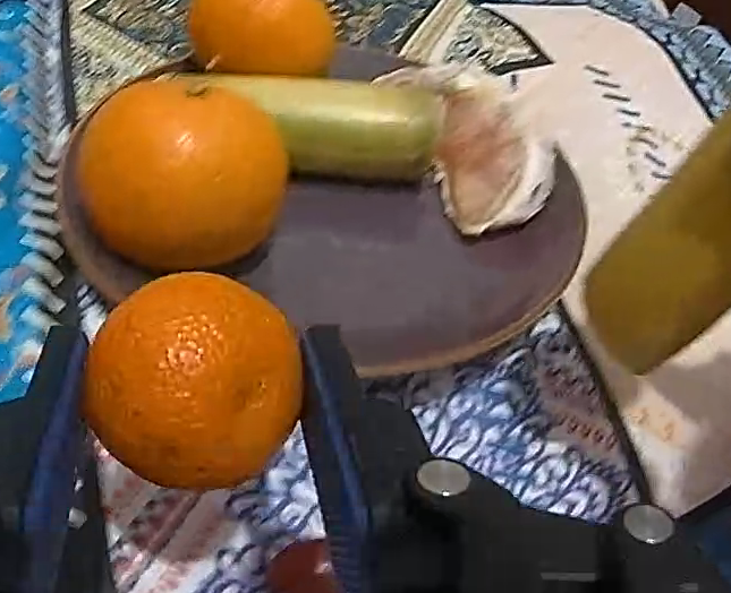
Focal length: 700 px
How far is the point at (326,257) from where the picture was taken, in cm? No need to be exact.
Somewhere near 24 cm.
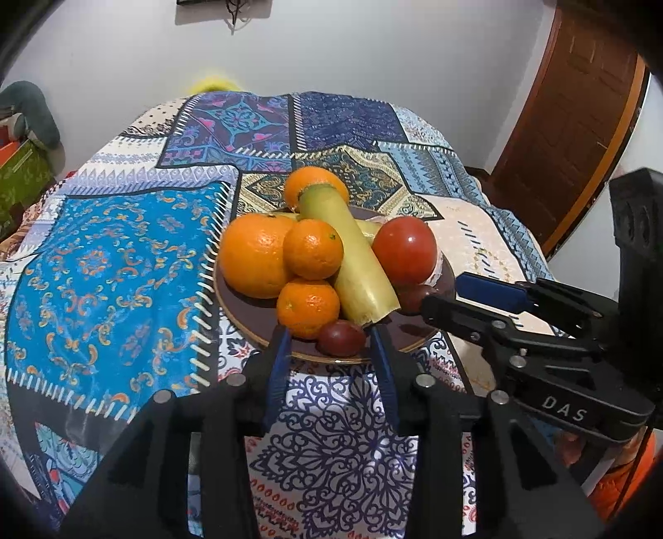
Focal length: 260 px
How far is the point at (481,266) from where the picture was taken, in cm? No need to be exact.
Somewhere near 25 cm.
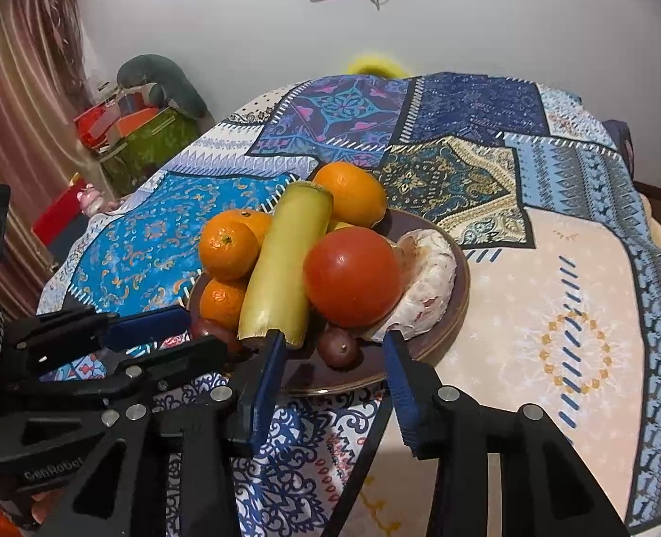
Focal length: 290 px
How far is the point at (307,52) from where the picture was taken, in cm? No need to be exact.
Somewhere near 98 cm.
